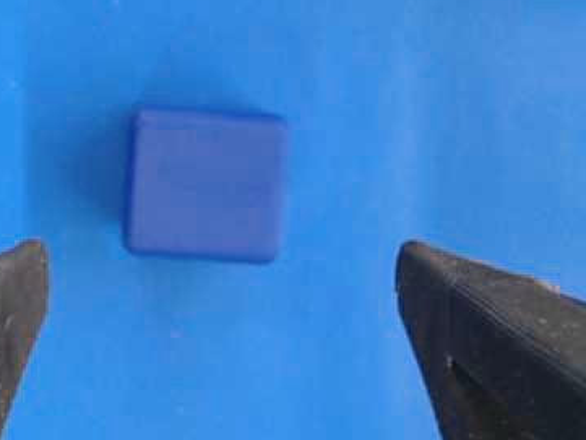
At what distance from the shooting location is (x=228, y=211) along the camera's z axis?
264 millimetres

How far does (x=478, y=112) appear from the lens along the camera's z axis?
1.025 feet

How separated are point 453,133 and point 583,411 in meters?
0.217

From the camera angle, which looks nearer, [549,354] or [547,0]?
[549,354]

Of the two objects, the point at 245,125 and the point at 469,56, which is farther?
the point at 469,56

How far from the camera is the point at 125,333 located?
30.4cm

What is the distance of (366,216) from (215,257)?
0.206ft

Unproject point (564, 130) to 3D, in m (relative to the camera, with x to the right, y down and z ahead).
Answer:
(0.081, -0.027, 0.318)

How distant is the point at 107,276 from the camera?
0.301 metres

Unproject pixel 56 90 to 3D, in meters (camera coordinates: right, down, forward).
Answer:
(-0.068, -0.037, 0.292)

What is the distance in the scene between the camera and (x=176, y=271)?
0.996ft

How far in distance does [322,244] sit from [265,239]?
4.7cm

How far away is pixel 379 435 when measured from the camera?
32.0 cm

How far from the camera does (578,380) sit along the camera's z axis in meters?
0.102

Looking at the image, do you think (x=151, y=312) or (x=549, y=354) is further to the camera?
(x=151, y=312)

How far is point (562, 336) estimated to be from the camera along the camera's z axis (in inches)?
4.54

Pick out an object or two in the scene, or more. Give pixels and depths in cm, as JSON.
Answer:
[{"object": "blue cloth", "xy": [515, 41], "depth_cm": 31.1}, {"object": "blue block", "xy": [205, 185], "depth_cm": 26.2}]

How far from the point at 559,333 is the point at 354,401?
0.206 m
